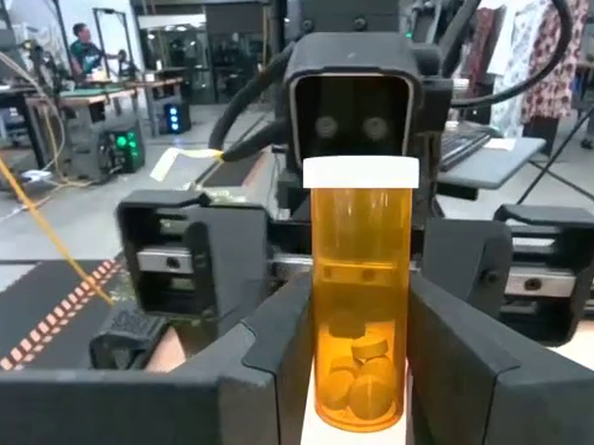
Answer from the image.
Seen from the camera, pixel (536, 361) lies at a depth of 59 millimetres.
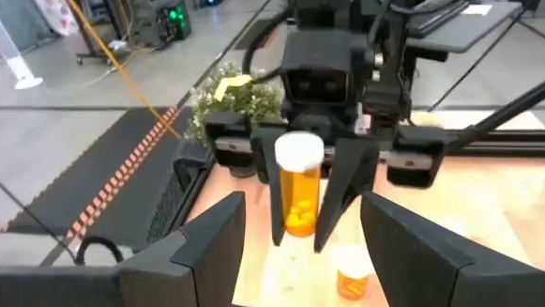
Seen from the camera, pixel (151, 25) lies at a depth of 4095 millimetres.
